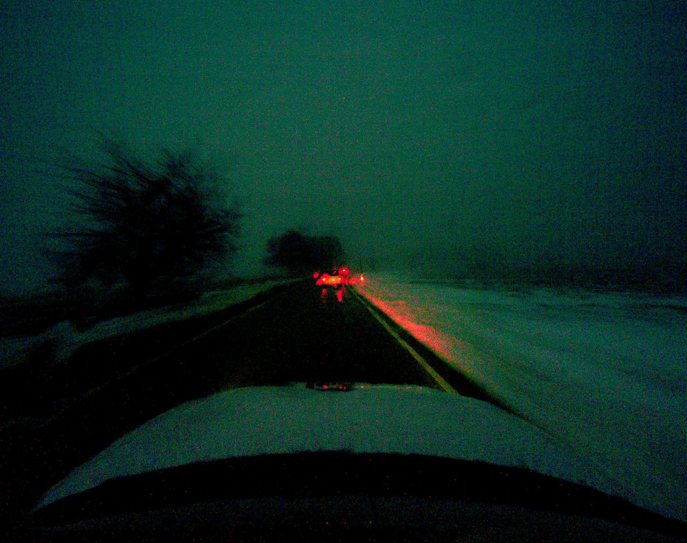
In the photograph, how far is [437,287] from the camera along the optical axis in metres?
22.8

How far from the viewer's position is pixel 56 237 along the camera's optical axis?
10.7 meters

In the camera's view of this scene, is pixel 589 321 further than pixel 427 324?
Yes

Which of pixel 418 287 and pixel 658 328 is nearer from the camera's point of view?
pixel 658 328

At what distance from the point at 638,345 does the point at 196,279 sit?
60.5 feet

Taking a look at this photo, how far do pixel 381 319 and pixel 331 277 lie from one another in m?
15.1

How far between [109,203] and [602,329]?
16.9 m

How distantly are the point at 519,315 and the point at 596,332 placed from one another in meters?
2.64

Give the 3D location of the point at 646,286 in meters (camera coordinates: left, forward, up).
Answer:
(-19.12, 20.59, -0.90)

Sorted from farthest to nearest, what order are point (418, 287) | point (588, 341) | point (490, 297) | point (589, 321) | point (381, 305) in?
1. point (418, 287)
2. point (490, 297)
3. point (381, 305)
4. point (589, 321)
5. point (588, 341)

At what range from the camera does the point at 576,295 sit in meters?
16.1

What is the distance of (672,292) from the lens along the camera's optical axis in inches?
662

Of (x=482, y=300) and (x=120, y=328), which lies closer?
(x=120, y=328)

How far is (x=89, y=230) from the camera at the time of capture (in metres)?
11.1

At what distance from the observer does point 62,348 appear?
5.14 metres

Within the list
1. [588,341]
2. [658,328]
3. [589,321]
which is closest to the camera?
[588,341]

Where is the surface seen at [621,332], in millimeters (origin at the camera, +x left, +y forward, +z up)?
(-6463, 7553, -1406)

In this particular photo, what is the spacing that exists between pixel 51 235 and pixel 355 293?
1380 centimetres

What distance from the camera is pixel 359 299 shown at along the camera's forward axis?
14663 millimetres

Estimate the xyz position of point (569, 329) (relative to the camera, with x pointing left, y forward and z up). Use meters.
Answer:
(-5.52, 7.88, -1.39)

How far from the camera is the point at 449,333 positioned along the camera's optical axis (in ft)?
22.1

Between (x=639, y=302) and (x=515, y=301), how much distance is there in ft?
14.4

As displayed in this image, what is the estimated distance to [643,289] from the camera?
17.7m
